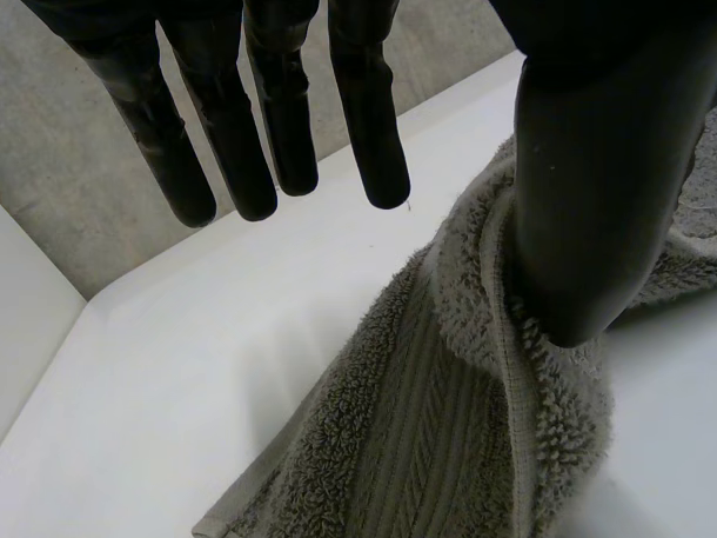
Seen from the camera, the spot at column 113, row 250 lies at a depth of 0.630m.
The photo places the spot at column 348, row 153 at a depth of 0.626m.
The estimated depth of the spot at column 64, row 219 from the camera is 0.602m.
